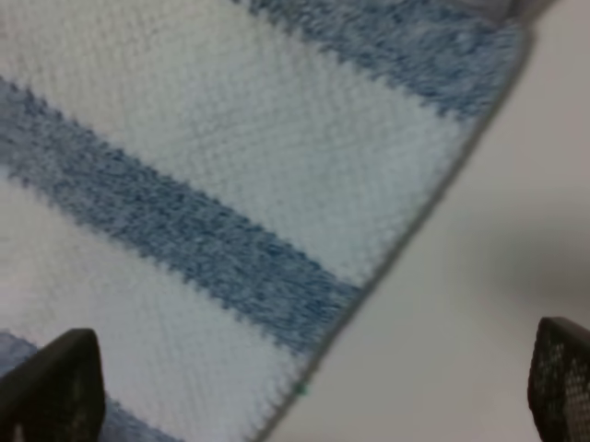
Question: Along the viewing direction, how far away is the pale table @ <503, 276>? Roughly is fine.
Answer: It's 28 cm away.

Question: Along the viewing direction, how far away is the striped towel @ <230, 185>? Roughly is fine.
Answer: It's 28 cm away.

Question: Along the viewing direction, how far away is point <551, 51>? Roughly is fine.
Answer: It's 25 cm away.

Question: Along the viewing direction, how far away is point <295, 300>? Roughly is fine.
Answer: It's 28 cm away.

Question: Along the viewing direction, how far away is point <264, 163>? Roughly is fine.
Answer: It's 27 cm away.

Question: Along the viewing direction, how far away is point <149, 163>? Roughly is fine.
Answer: It's 28 cm away.

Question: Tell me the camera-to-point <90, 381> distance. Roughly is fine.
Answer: I'd say 12 cm.

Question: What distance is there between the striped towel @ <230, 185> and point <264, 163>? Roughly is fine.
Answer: ~2 cm

